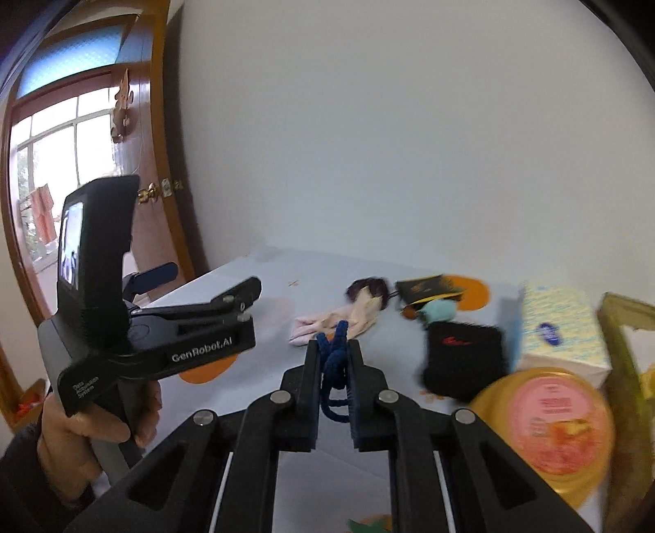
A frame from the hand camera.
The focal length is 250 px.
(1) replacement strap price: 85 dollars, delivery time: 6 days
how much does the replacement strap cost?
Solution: the replacement strap costs 85 dollars.
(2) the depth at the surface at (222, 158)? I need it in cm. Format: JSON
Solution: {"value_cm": 55.6}
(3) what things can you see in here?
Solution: there's a hand holding a robotiq gripper, a round yellow tub with a pink label, a patterned box, a black pouch, some scrunched fabric, a white table and an open wooden door.
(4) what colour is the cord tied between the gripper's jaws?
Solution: dark blue
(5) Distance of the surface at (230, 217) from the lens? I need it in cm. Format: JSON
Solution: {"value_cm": 63.6}
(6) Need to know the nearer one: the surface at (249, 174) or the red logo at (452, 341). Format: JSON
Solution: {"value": "red logo at (452, 341)"}
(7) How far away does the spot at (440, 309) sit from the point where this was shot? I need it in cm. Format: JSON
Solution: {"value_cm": 25.0}
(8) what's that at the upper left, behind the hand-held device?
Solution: an open wooden door
